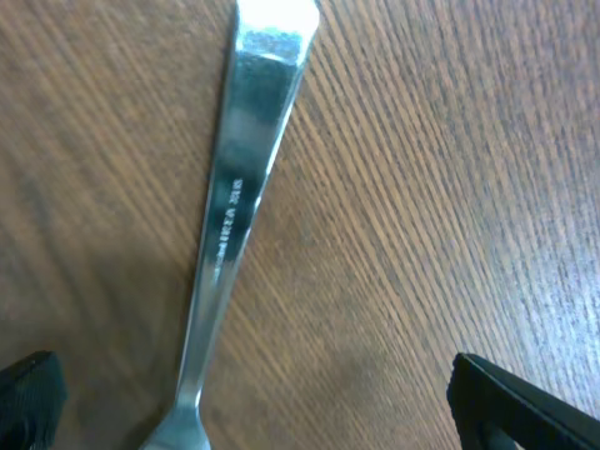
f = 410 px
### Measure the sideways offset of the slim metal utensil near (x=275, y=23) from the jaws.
0.2 inches right

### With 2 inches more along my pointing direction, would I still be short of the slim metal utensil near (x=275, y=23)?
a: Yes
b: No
b

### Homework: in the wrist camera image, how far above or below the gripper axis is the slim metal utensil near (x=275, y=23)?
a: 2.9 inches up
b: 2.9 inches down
a

